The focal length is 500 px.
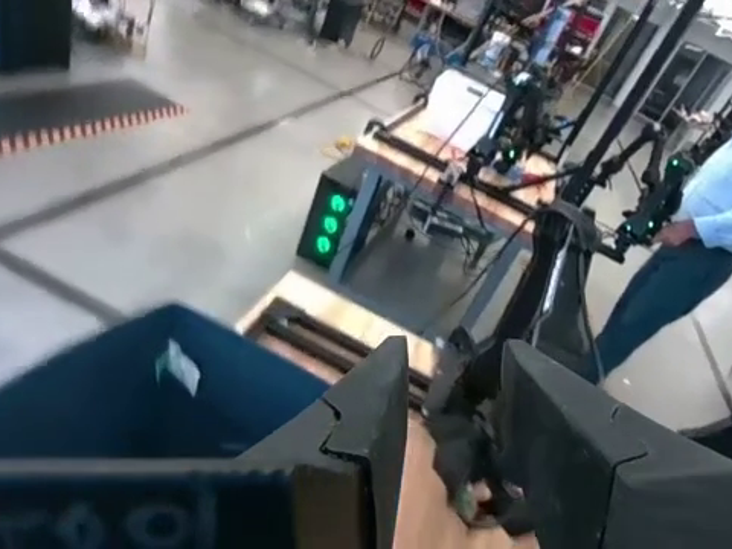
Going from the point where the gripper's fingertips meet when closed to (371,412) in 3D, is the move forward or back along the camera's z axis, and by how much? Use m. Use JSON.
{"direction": "back", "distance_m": 0.036}

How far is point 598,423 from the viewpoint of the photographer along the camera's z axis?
0.065 m

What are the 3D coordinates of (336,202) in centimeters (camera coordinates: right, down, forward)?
(-13.6, -34.9, 242.0)

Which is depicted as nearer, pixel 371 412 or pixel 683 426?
pixel 371 412

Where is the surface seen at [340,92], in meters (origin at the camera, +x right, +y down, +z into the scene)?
(-0.253, -1.929, 5.299)

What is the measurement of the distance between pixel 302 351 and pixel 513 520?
1.463 ft

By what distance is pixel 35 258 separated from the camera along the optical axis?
6.763ft

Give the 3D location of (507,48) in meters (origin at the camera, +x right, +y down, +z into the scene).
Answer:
(0.944, -1.513, 3.221)

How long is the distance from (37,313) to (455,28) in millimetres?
5614

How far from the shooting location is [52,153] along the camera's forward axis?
8.825 ft

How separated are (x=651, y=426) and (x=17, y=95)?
374.9 centimetres

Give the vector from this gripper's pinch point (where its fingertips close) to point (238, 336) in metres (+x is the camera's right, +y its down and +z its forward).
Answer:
(-0.144, 0.040, 0.389)

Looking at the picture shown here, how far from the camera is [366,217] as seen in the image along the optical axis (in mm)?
2024

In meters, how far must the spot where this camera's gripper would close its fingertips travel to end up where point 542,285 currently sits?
0.646

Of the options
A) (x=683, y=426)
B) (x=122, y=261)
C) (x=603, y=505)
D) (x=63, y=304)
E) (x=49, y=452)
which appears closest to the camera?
(x=603, y=505)

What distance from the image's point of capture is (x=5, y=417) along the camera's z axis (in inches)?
15.53

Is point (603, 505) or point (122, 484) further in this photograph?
point (603, 505)

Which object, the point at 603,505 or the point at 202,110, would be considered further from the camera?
the point at 202,110

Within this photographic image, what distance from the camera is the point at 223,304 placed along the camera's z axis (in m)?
2.193

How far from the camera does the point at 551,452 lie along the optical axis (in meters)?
0.073

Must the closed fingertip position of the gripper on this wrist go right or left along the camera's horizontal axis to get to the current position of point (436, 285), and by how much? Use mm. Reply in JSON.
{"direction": "right", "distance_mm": 361}

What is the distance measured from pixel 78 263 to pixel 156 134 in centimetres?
137.6

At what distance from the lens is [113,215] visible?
2.451m

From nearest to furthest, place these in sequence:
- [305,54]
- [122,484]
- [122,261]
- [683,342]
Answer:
1. [122,484]
2. [122,261]
3. [683,342]
4. [305,54]

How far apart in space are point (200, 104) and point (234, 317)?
2311 mm

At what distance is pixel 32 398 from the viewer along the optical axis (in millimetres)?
412

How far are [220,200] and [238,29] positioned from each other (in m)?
3.697
